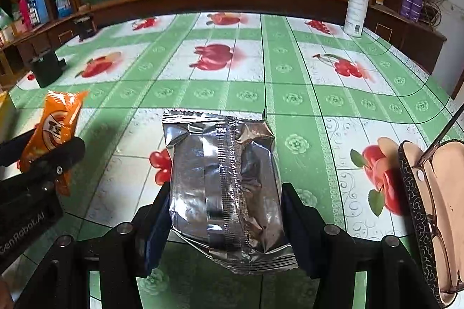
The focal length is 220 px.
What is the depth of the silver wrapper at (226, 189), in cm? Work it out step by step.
Actual span ≈ 5.6 cm
Endpoints: (170, 199), (279, 180)
Span in the image = √((279 − 170)² + (199 − 180)²) = 111 px
Distance from the camera = focal length × actual span / span in the image = 220 × 5.6 / 111 = 11.1 cm
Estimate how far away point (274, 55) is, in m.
0.315
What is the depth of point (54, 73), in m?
0.303
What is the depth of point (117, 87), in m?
0.271
